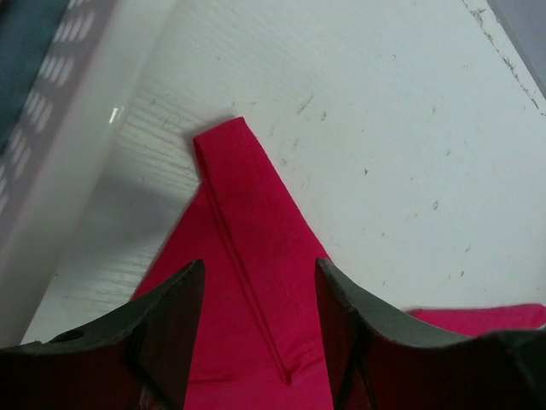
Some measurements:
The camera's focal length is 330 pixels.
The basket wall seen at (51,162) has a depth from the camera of 132mm.
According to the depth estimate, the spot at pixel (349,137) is 215mm from the camera.
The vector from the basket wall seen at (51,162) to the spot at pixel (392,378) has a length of 143mm.
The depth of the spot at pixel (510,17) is 282mm.
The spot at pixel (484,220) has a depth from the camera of 344mm.
